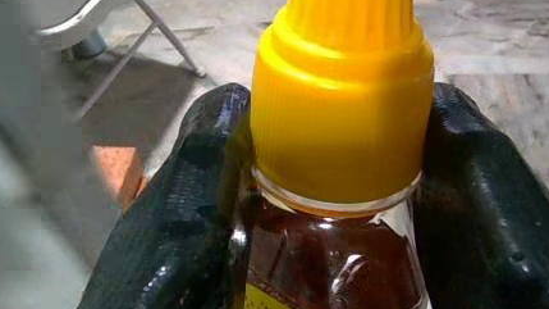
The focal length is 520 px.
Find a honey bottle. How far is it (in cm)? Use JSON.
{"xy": [344, 66], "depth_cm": 6.5}
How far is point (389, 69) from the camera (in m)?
0.066
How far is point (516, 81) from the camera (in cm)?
121.4
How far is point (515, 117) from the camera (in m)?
1.128
